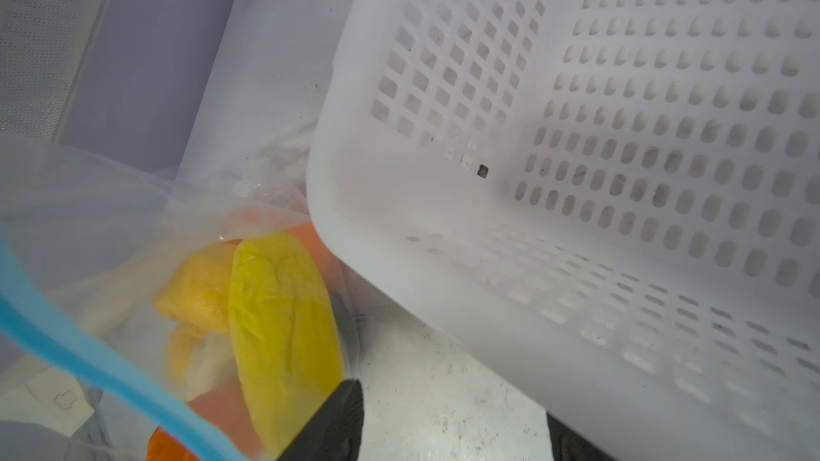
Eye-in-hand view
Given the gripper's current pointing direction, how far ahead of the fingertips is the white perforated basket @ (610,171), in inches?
Approx. 3.7in
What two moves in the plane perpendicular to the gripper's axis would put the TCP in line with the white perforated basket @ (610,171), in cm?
Right by 8.4cm / up by 3.0cm
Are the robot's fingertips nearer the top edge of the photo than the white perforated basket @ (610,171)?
No
